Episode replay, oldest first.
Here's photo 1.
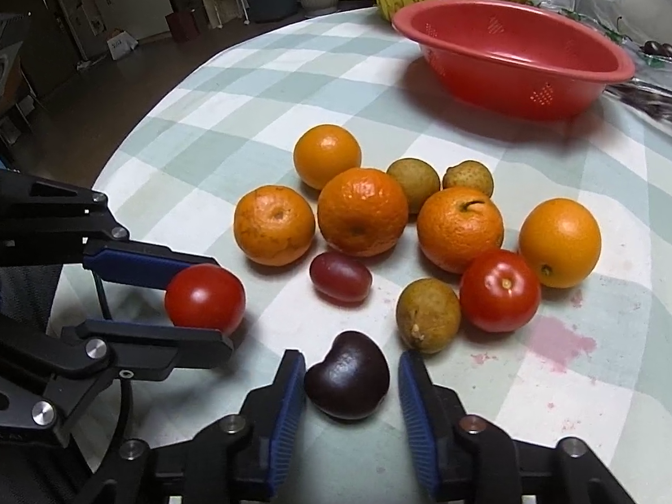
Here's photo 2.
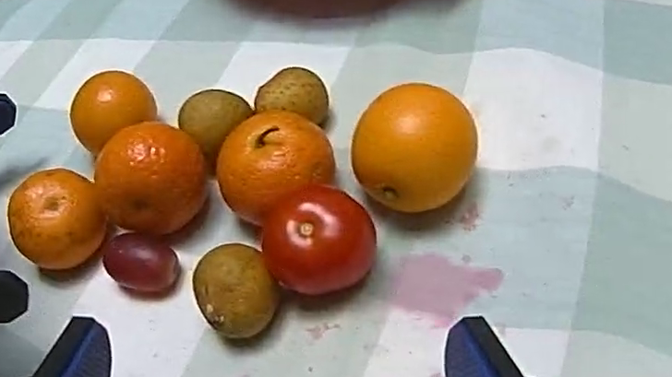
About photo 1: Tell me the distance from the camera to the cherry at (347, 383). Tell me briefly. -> The camera is 10.8 centimetres from the cherry at (347, 383).
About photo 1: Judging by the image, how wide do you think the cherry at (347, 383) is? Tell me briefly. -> 2.9 centimetres or so.
